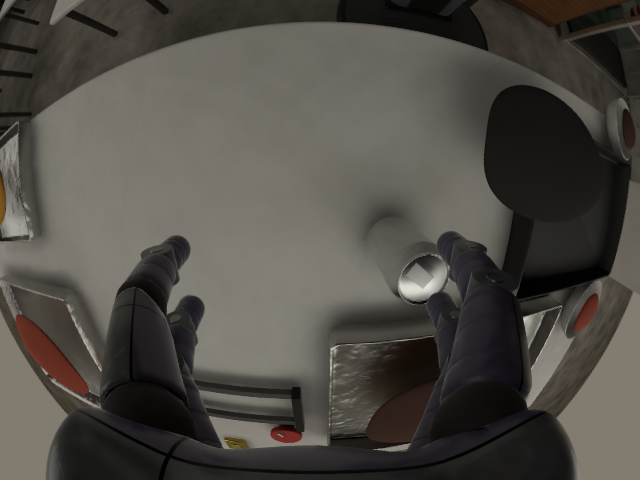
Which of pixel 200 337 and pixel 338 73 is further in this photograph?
pixel 200 337

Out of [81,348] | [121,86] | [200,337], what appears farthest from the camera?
[81,348]

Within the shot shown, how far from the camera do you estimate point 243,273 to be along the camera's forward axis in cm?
32.2

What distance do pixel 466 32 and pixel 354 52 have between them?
0.809 meters

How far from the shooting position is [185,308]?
13.9 cm

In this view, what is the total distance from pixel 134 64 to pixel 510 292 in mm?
455

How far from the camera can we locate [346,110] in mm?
260

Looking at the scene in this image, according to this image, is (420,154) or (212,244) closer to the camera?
(420,154)

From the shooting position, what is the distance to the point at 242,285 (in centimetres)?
32.8

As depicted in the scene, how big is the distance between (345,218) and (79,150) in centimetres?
44.9

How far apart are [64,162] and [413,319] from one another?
65.9 cm

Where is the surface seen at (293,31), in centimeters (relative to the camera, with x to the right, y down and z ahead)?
(-3.2, -25.2, 22.5)

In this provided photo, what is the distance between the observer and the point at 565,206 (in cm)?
20.9

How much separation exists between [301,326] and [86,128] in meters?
0.477

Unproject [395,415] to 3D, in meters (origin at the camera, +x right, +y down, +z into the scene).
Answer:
(0.124, 0.288, 0.323)

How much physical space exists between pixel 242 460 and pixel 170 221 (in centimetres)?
33.9

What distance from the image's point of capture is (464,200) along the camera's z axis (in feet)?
0.967

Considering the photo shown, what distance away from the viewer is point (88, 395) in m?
0.438

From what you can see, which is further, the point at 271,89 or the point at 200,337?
the point at 200,337

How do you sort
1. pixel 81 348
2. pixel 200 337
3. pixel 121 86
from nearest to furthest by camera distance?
pixel 121 86
pixel 200 337
pixel 81 348

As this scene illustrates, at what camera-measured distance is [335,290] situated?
0.332m

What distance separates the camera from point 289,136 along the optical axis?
26.9 cm

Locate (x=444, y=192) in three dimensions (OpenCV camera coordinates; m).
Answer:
(0.162, -0.062, 0.291)
